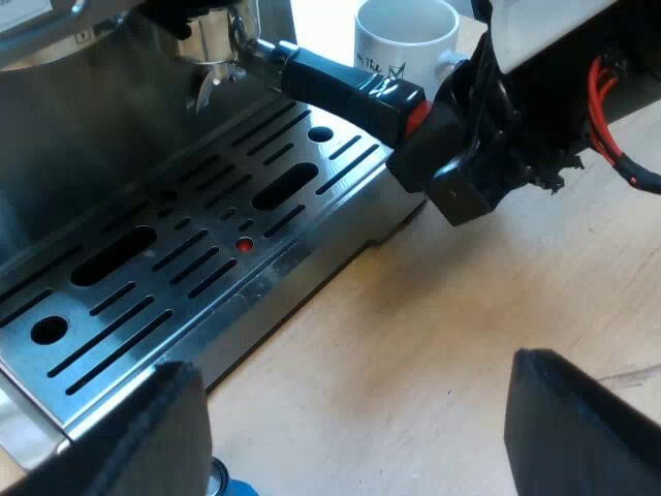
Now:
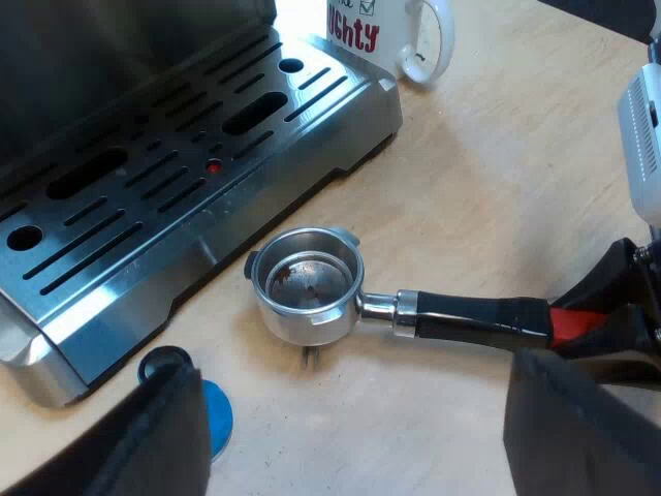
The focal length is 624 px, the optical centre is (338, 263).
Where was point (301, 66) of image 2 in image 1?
[330, 135]
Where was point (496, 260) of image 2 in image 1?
[541, 336]
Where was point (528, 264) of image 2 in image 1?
[576, 339]
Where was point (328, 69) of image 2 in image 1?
[359, 137]
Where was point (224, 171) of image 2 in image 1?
[256, 250]
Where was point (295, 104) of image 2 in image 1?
[327, 175]
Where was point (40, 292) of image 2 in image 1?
[66, 392]
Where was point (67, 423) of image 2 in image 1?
out of view
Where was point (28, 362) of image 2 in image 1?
hidden
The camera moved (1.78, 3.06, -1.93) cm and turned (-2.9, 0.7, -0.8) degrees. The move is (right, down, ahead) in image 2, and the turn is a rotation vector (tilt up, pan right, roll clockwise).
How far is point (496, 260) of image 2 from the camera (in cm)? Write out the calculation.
Match in image 1: (541, 336)
Lens distortion: small
Corrected for the turn = (541, 336) rotated by (2.9, -0.7, 0.8) degrees = (531, 307)
Shift in y = 307 - 260 = 47 px
Pixels from centre = 307 - 263 = 44 px
Depth = (focal length * move down - pixels from centre * move ahead) / shift = (624 * 3.06 - 44 * (-1.93)) / 47 = (1909.44 - (-84.92)) / 47 = 1994.36 / 47 = 42.4 cm
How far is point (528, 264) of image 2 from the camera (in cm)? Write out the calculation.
Match in image 1: (576, 339)
Lens distortion: small
Corrected for the turn = (576, 339) rotated by (2.9, -0.7, 0.8) degrees = (565, 310)
Shift in y = 310 - 264 = 46 px
Pixels from centre = 310 - 263 = 47 px
Depth = (focal length * move down - pixels from centre * move ahead) / shift = (624 * 3.06 - 47 * (-1.93)) / 46 = (1909.44 - (-90.71)) / 46 = 2000.15 / 46 = 43.5 cm
